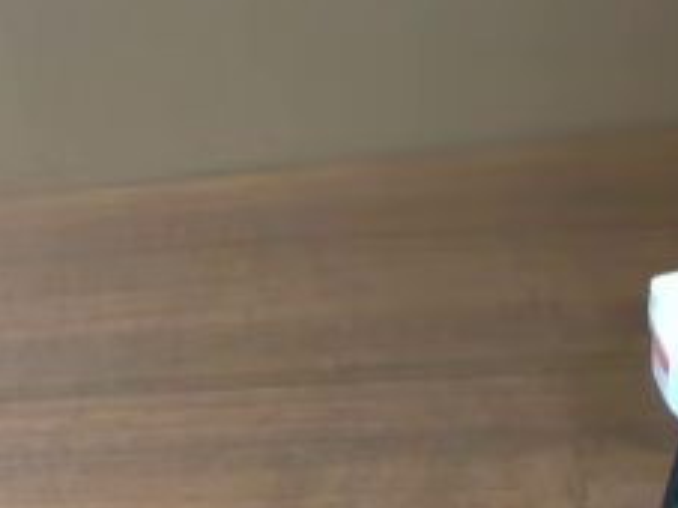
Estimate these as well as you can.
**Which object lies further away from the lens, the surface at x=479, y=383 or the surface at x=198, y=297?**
surface at x=198, y=297

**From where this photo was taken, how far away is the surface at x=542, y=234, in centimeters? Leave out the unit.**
51.6

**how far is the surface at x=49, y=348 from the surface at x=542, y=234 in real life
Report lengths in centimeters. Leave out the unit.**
25.9

